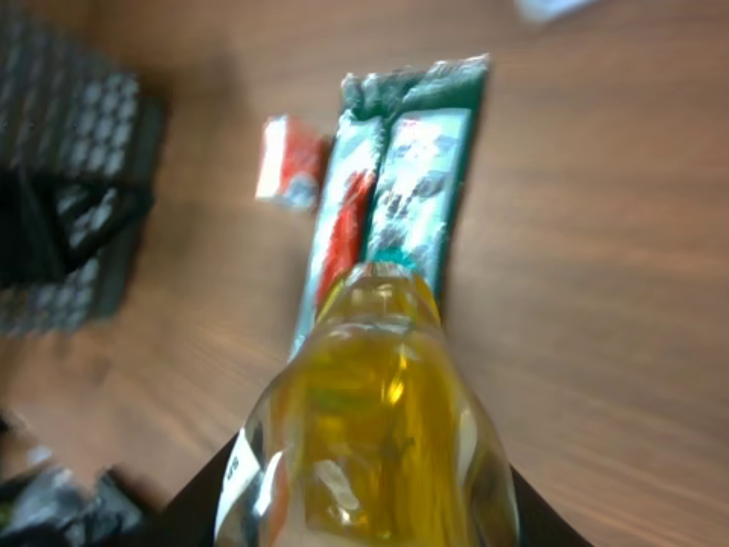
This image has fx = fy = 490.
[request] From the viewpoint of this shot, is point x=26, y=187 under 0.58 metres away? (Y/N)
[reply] Y
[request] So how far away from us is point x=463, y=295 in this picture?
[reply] 0.366 metres
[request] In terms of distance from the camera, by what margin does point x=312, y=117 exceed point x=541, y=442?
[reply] 0.170 metres
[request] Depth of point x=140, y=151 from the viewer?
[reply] 0.640 metres
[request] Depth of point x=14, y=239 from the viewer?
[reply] 0.282 metres
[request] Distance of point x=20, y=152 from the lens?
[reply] 0.525 metres
